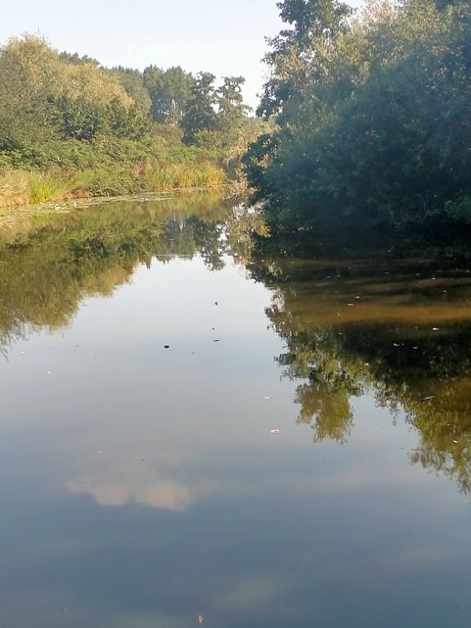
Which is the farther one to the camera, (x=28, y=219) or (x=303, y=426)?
(x=28, y=219)

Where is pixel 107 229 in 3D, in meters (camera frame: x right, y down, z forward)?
(-4.21, -2.77, 30.02)

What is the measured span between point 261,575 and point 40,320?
30.1 feet

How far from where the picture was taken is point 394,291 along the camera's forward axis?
14059 millimetres

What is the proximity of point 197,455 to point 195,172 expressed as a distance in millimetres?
56526

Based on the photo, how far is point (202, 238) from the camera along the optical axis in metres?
27.1

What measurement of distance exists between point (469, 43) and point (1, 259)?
1182 centimetres

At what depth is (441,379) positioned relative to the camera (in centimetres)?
844

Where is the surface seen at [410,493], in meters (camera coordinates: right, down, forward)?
(1.15, 1.17, 5.84)

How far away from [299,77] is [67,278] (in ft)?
76.5

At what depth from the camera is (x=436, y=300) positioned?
12.9m

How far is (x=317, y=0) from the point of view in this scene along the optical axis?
45.4 meters

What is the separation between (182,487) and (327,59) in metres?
28.3

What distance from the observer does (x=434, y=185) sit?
2521cm

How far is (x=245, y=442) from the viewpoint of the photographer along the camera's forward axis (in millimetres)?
7153

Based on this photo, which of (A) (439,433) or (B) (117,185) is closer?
(A) (439,433)

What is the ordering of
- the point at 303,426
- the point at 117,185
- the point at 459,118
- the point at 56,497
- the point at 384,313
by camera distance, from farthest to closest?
the point at 117,185 > the point at 459,118 > the point at 384,313 > the point at 303,426 > the point at 56,497

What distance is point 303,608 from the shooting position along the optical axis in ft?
14.4

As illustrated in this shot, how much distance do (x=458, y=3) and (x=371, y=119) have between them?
3.68 meters

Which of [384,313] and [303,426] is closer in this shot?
[303,426]

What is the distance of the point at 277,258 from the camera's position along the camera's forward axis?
20.8m

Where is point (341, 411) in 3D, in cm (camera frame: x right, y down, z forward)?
(92, 85, 782)

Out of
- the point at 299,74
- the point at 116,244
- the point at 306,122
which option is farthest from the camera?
the point at 299,74
